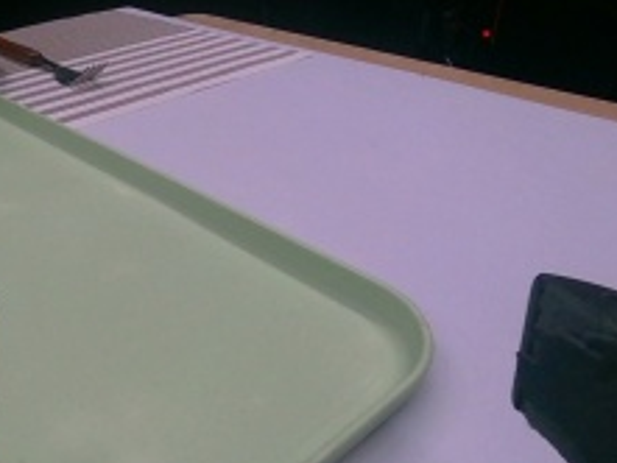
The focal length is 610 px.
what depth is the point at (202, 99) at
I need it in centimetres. Its depth is about 42.7 cm.
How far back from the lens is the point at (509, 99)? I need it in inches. 17.6 in from the camera.
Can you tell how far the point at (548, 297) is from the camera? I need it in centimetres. Close to 9.4 cm.
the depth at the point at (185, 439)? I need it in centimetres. 16.6 cm or so.
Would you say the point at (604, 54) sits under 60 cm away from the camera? no
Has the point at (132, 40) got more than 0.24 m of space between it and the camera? yes
